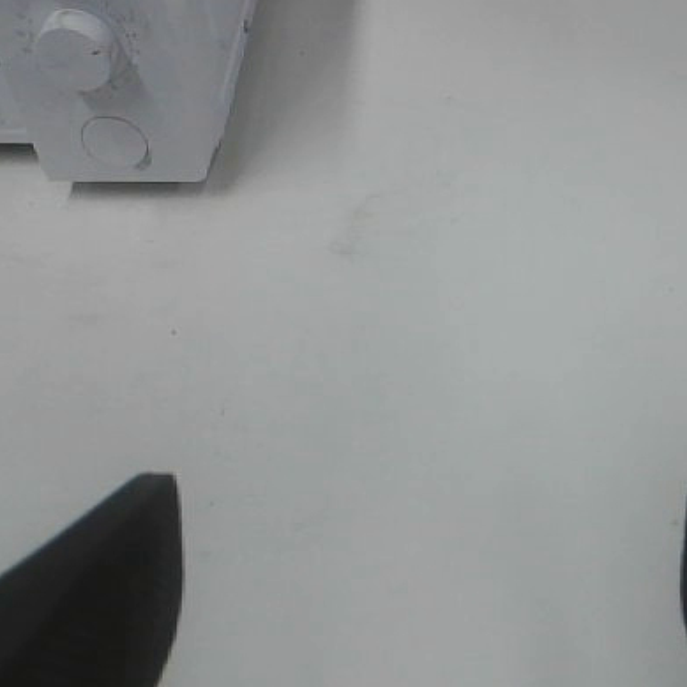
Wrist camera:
would 70 cm of forward travel leave the gripper short of the microwave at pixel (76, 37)
a. Yes
b. No
b
How do I reposition the tool tip sideways and up or down so it's aimed at the microwave?
a. right 16.7 cm, up 3.9 cm
b. left 16.7 cm, up 3.9 cm
c. right 16.7 cm, down 3.9 cm
d. left 16.7 cm, down 3.9 cm
b
